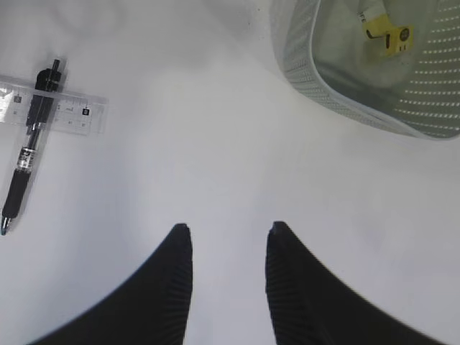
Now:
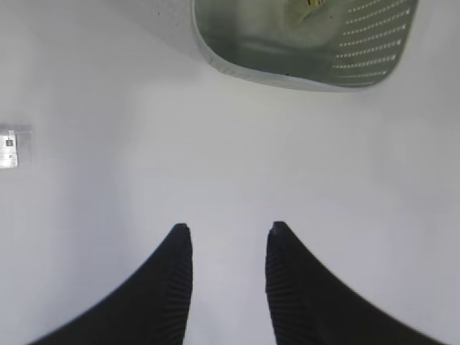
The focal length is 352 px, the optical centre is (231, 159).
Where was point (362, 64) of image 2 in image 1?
[429, 114]
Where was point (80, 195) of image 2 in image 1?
[137, 176]
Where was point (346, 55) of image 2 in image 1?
[410, 102]
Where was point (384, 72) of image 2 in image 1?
[456, 129]
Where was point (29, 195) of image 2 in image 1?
[90, 166]
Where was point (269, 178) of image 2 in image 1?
[313, 199]
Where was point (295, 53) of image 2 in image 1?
[363, 89]
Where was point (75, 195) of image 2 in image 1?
[132, 175]
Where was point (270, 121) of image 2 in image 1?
[326, 146]
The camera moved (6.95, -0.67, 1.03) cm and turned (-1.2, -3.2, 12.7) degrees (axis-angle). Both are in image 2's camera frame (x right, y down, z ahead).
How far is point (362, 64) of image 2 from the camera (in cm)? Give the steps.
Same point in image 1: (429, 114)
Lens distortion: small
Corrected for the turn = (429, 114) rotated by (1.2, 3.2, -12.7) degrees = (440, 59)
Shift in x = 440 - 362 = 78 px
Pixels from centre = 440 - 231 = 209 px
Depth = (focal length * move right - pixels from centre * move ahead) / shift = (352 * 6.95 - 209 * 1.03) / 78 = (2446.4 - 215.27) / 78 = 2231.13 / 78 = 28.6 cm
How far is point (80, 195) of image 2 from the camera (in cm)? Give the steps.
Same point in image 1: (137, 176)
Lens distortion: small
Corrected for the turn = (137, 176) rotated by (1.2, 3.2, -12.7) degrees = (163, 186)
Shift in x = 163 - 80 = 83 px
Pixels from centre = 163 - 231 = -68 px
Depth = (focal length * move right - pixels from centre * move ahead) / shift = (352 * 6.95 - (-68) * 1.03) / 83 = (2446.4 - (-70.04)) / 83 = 2516.44 / 83 = 30.3 cm
